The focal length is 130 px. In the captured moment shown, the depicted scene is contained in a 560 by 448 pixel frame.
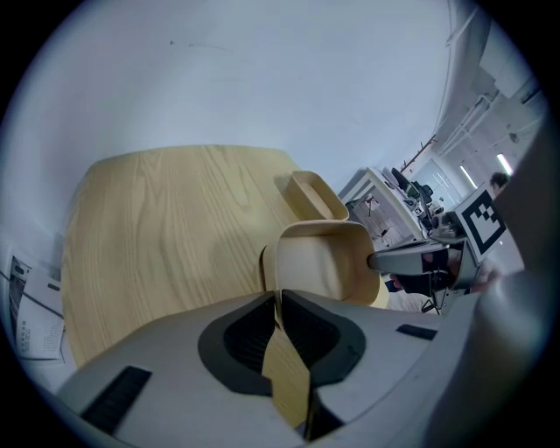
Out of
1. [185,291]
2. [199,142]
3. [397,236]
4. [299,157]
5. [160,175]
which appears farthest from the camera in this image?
[397,236]

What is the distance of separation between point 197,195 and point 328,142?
61.3cm

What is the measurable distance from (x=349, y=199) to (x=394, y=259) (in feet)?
4.150

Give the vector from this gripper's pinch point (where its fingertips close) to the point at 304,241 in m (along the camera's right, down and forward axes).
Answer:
(0.023, -0.032, 0.051)

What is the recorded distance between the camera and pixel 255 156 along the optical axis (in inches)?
14.38

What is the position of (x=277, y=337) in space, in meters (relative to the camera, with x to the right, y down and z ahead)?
(-0.002, 0.156, 0.148)

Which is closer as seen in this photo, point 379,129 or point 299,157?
point 299,157

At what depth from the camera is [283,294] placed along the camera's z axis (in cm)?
10.0

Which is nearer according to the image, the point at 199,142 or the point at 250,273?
the point at 250,273

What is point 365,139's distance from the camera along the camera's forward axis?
66.9 centimetres

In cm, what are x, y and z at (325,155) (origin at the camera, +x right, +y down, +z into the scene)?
(24.2, -36.1, 62.9)

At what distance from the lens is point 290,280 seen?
0.142 m

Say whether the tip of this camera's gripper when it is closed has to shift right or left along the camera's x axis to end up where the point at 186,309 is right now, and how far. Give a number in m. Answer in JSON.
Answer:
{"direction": "left", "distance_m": 0.120}

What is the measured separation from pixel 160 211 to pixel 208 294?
0.503ft

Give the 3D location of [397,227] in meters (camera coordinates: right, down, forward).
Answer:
(2.526, 0.088, 2.256)

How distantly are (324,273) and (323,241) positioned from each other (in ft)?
0.138

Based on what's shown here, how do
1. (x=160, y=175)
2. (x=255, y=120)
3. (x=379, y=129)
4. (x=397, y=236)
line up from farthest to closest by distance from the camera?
(x=397, y=236) > (x=379, y=129) > (x=255, y=120) > (x=160, y=175)

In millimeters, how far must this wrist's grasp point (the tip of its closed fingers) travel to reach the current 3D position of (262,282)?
87

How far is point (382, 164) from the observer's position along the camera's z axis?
1.205 meters

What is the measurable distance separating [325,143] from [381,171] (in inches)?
46.16

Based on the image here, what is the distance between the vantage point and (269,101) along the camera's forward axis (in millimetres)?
288

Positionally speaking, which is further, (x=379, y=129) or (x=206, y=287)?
(x=379, y=129)

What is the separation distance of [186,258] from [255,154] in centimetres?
34.1

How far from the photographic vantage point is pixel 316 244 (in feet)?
0.553

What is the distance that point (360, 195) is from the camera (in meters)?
1.846

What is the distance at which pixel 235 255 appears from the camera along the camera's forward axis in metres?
0.190

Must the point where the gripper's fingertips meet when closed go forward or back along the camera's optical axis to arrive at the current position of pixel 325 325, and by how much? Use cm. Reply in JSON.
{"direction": "back", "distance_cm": 4.9}
